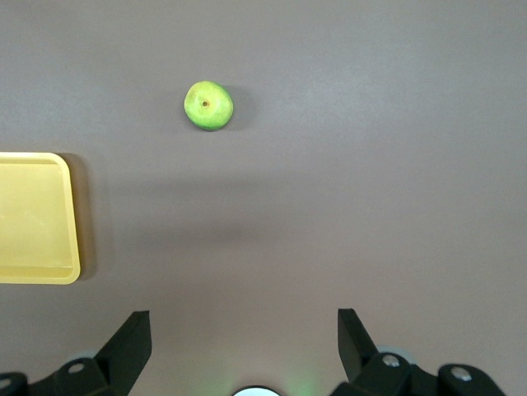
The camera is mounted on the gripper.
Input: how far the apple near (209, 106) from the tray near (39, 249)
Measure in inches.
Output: About 18.6 in, straight-line.
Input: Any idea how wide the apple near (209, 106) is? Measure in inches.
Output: roughly 3.2 in
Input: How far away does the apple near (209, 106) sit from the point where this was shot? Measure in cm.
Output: The camera is 52.3 cm from the apple near (209, 106).
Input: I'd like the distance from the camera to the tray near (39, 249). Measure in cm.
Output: Somewhere near 65.3 cm.
